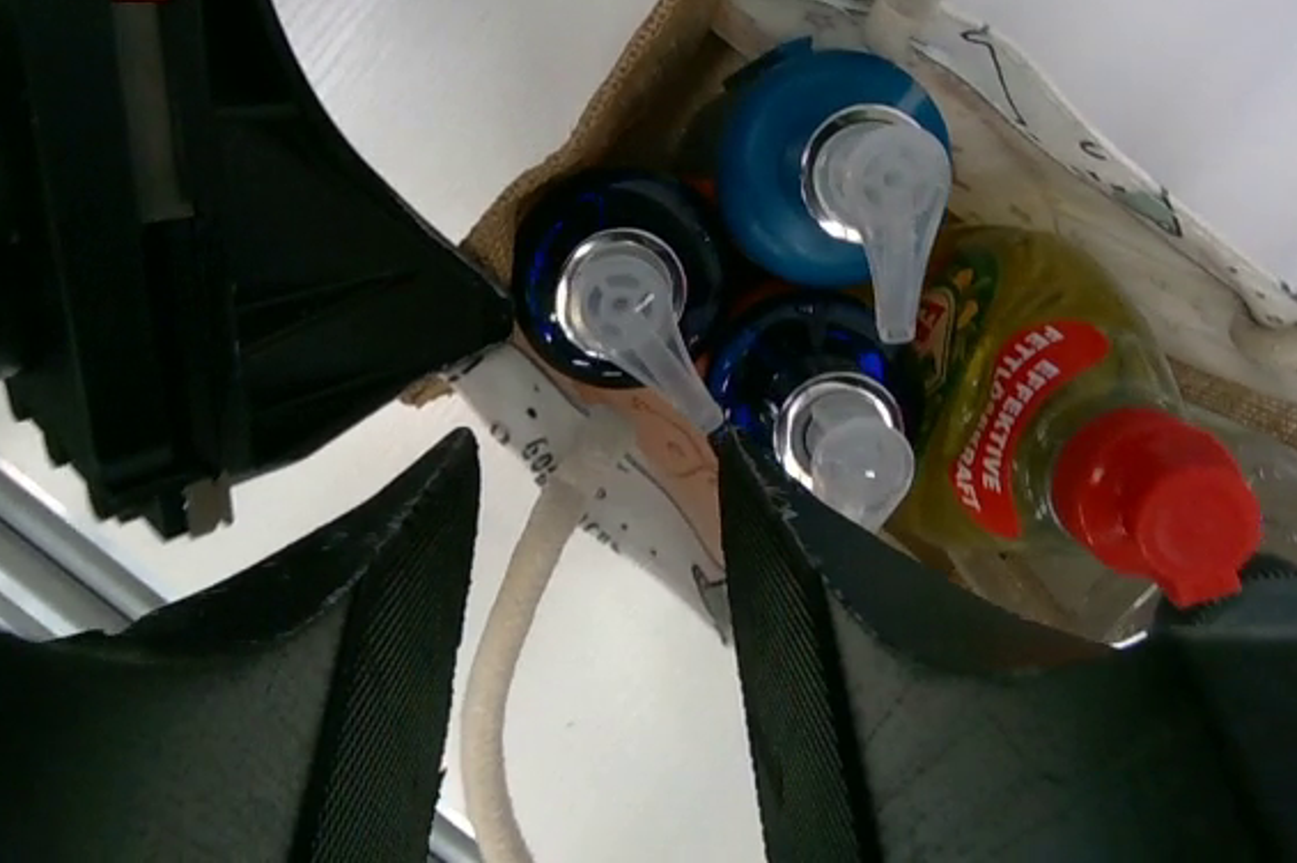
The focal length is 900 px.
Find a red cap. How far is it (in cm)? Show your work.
Pixel: (1151, 490)
Edges: (1121, 570), (1200, 431)
Apparent size = √((1200 - 1121)² + (570 - 431)²) = 160 px
Physical size ≈ 2.8 cm
Distance from the camera = focal length · physical size / apparent size = 900 · 2.8 / 160 = 15.8 cm
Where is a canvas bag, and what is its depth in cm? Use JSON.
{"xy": [1243, 336], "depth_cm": 20.6}
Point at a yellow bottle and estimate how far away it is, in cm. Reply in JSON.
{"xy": [1059, 444], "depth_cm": 17.1}
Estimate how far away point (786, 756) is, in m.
0.09
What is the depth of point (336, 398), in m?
0.17
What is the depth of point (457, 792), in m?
0.39
